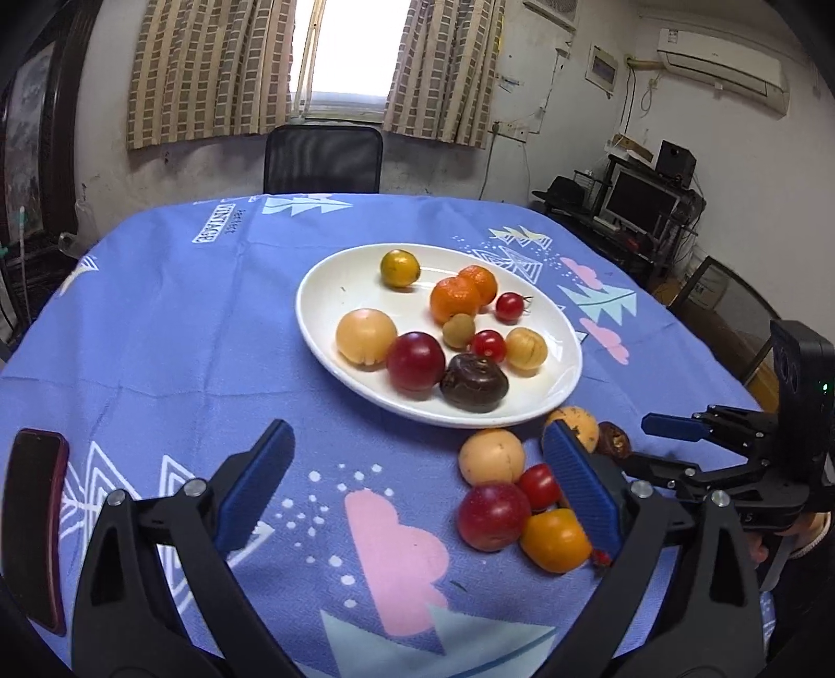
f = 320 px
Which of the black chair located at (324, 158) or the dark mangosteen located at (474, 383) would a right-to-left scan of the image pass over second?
the black chair

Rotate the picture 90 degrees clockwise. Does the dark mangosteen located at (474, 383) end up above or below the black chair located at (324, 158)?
below

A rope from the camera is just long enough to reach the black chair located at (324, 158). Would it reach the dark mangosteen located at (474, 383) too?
yes

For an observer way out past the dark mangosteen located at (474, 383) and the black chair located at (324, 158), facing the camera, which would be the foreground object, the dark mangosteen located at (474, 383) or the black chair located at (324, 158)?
the black chair

